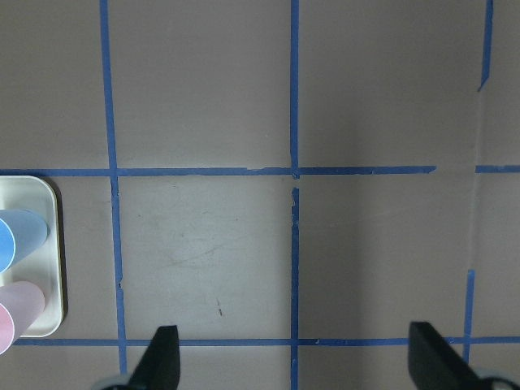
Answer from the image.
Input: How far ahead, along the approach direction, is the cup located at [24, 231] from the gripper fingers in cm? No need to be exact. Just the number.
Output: 29
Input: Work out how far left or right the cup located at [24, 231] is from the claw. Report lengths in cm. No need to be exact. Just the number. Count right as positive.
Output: -30
